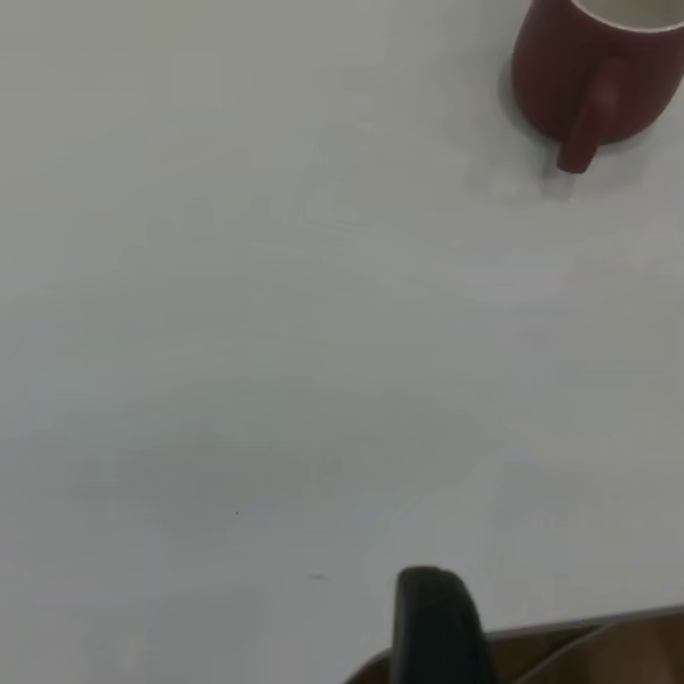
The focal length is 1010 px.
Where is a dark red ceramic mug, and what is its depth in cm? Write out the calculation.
Pixel: (598, 65)
Edges: (513, 86), (676, 86)
Apparent size = 676 - 513 = 163 px
Physical size ≈ 8.7 cm
Distance from the camera = focal length · physical size / apparent size = 1010 · 8.7 / 163 = 53.9 cm
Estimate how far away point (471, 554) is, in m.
0.473
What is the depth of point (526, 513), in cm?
48.3
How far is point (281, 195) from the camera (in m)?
0.559
